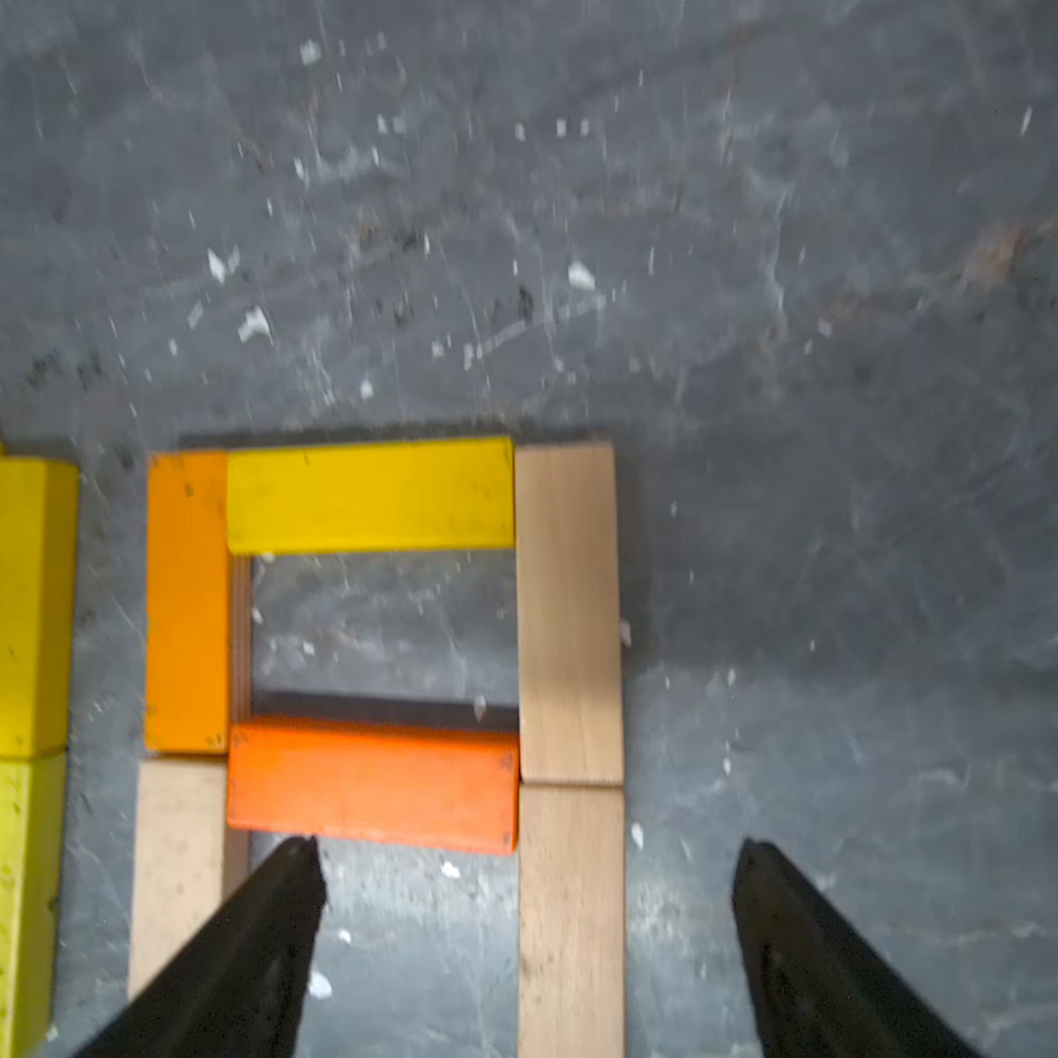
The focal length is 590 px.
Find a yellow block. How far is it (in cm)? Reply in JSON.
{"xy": [23, 494], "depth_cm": 19.4}
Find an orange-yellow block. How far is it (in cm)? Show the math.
Position in the image: (393, 784)
Endpoints: (229, 773), (518, 794)
Size in pixels = sqrt((518 - 229)**2 + (794 - 773)**2) = 290 px
Actual size ~ 8.9 cm
Depth = focal length * actual size / size in pixels = 590 * 8.9 / 290 = 18.1 cm
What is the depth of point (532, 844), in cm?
16.8
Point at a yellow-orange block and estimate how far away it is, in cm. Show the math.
Position in the image: (411, 494)
Endpoints: (227, 501), (513, 492)
Size in pixels = sqrt((513 - 227)**2 + (501 - 492)**2) = 286 px
Actual size ~ 8.9 cm
Depth = focal length * actual size / size in pixels = 590 * 8.9 / 286 = 18.4 cm
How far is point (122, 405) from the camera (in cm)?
20.6
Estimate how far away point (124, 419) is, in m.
0.206
